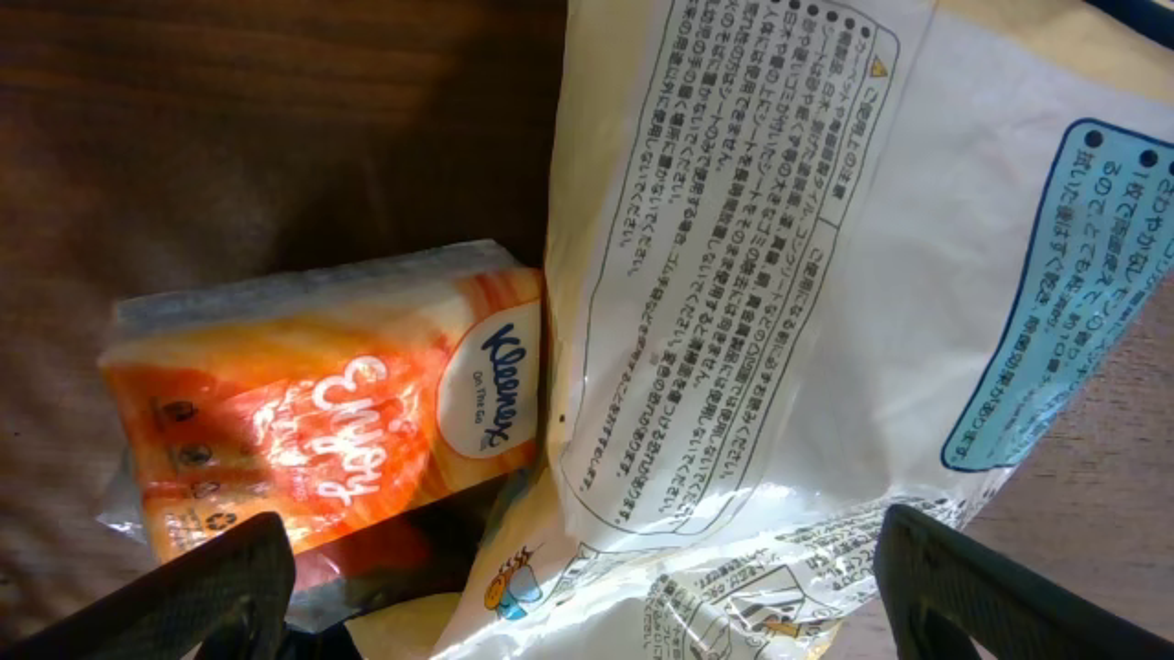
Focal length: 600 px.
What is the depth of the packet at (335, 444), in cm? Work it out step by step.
Actual span ≈ 7.3 cm
Opposite edges: (134, 479), (535, 411)
Span in pixels = √((535 - 134)² + (479 - 411)²) = 407 px
Distance from the camera = focal length × actual span / span in pixels = 600 × 7.3 / 407 = 10.8 cm
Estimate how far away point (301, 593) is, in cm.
15.4
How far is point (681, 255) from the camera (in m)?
0.09
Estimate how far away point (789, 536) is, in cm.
12.9
